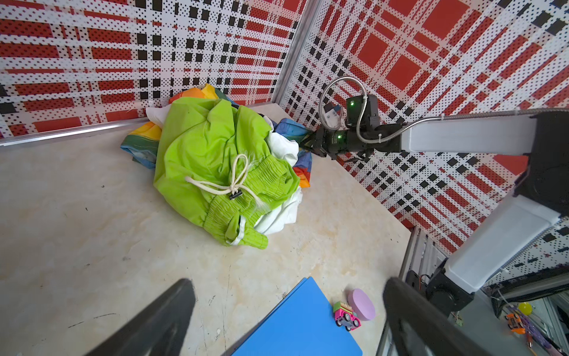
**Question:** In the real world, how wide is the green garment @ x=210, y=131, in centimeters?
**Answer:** The physical width of the green garment @ x=210, y=131 comes out to 25.7 centimeters.

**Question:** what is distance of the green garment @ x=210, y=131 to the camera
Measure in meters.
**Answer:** Seen from the camera, the green garment @ x=210, y=131 lies at a depth of 0.366 meters.

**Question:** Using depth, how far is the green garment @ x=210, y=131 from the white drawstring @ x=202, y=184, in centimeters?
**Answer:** Straight-line distance, the green garment @ x=210, y=131 to the white drawstring @ x=202, y=184: 9.8 centimeters.

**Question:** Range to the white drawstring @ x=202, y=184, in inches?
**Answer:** The camera sees the white drawstring @ x=202, y=184 at a depth of 12.9 inches.

